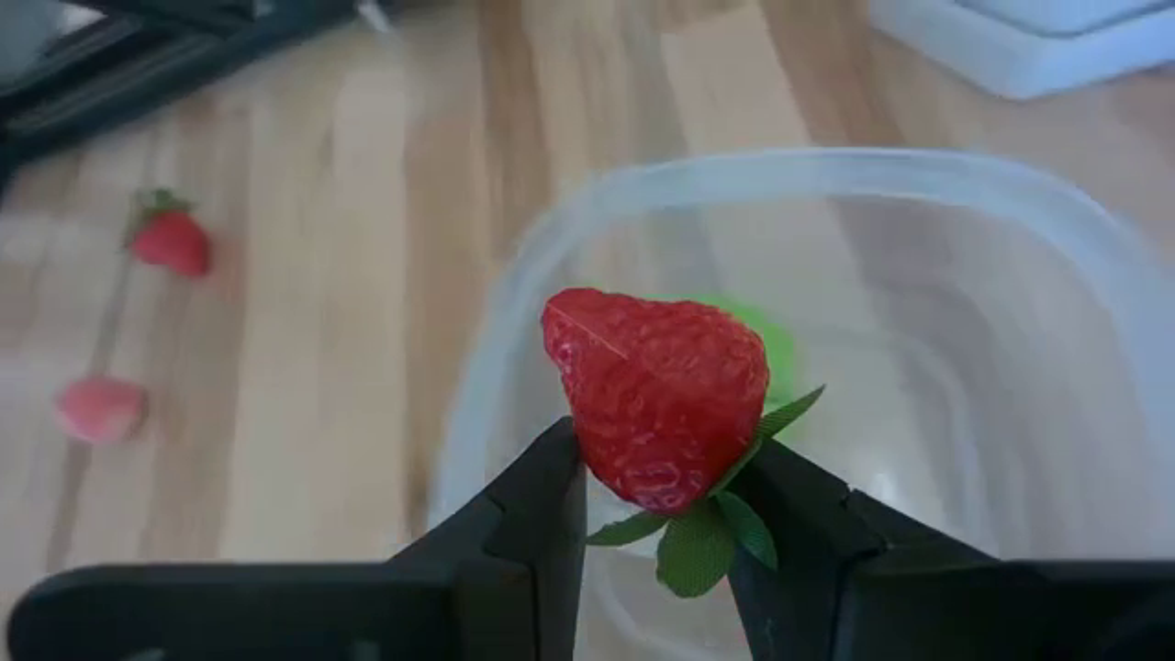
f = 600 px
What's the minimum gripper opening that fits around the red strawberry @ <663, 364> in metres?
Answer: It measures about 0.029 m.
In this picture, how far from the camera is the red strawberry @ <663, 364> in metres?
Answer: About 0.086 m from the camera.
